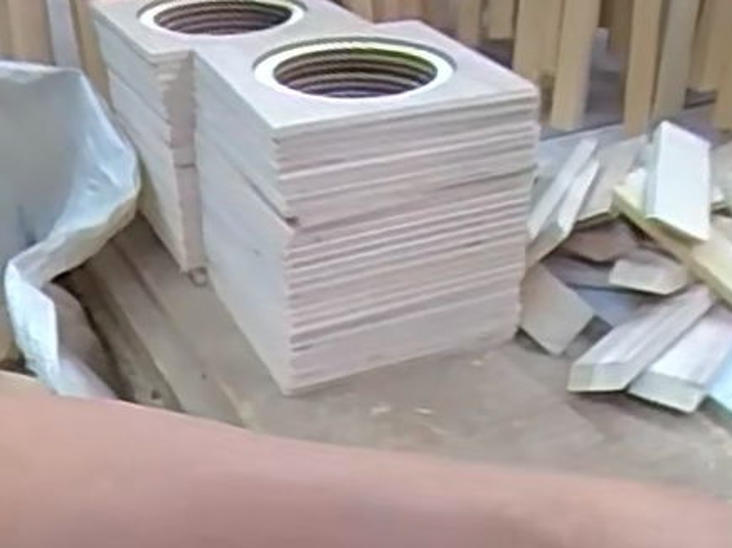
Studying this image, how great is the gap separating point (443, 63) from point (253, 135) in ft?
0.343

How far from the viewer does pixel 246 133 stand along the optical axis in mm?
472

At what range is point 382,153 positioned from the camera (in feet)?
1.457

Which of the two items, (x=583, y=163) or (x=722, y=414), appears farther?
(x=583, y=163)

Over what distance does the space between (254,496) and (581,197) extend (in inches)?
12.52

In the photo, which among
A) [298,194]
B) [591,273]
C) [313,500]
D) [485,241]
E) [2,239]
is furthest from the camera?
[2,239]

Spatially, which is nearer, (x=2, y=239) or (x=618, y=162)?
(x=618, y=162)

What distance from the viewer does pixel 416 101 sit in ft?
1.491

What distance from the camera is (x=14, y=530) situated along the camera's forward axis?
280 millimetres

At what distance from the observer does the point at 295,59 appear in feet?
1.699

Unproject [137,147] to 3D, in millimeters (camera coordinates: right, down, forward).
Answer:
(-138, -77, 623)

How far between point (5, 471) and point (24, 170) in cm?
46.1

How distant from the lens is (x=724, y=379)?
476 mm

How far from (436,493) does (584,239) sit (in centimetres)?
31.2

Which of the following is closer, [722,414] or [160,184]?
[722,414]

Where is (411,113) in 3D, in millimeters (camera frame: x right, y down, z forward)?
(19, -69, 449)

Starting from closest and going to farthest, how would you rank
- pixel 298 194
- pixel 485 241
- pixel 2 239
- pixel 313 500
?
pixel 313 500, pixel 298 194, pixel 485 241, pixel 2 239

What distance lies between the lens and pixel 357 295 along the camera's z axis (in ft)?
1.556

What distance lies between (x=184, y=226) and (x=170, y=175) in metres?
0.029

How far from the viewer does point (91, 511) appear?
276 millimetres

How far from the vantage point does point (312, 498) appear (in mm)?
271

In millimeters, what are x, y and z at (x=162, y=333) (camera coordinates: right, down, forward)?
(-114, 33, 574)

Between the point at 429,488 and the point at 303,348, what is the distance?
0.707 feet
